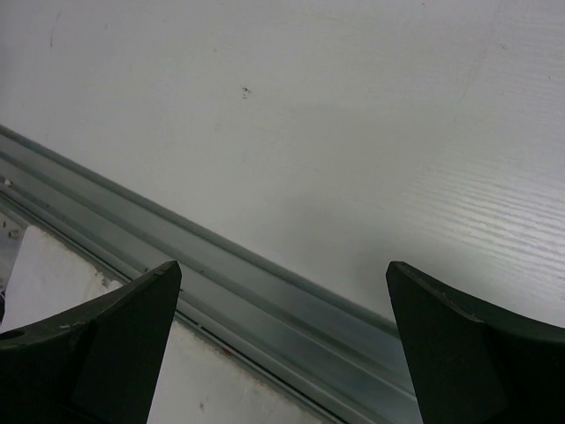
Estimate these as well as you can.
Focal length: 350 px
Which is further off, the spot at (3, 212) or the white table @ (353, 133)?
The spot at (3, 212)
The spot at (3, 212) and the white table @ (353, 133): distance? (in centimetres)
41.5 cm
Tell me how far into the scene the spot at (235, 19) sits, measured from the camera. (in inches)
11.4 in
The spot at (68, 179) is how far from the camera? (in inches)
14.6 in
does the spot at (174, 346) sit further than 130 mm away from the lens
Yes
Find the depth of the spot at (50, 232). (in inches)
14.7 in
